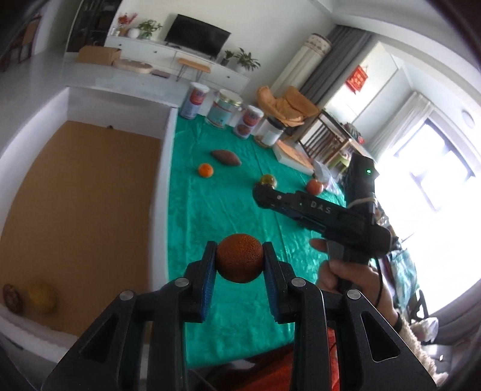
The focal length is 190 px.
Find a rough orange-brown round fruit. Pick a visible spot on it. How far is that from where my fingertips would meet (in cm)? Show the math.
Where the fingertips would meet: pixel (238, 247), depth ≈ 13.1 cm
Rough orange-brown round fruit: pixel (239, 258), depth ≈ 10.4 cm
Ahead = object depth - fingertip depth = 10.4 - 13.1 = -2.7 cm
Right of the fingertips ≈ 0.1 cm
Down from the fingertips ≈ -0.1 cm
Total distance = √(ahead² + right² + down²) = √((-2.7)² + 0.1² + (-0.1)²) = 2.7 cm
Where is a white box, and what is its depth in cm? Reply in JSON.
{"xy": [168, 144], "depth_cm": 29.3}
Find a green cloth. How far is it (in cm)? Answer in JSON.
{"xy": [210, 211], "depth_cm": 38.4}
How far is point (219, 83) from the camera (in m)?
2.415
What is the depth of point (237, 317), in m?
0.268
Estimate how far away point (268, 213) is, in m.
0.481
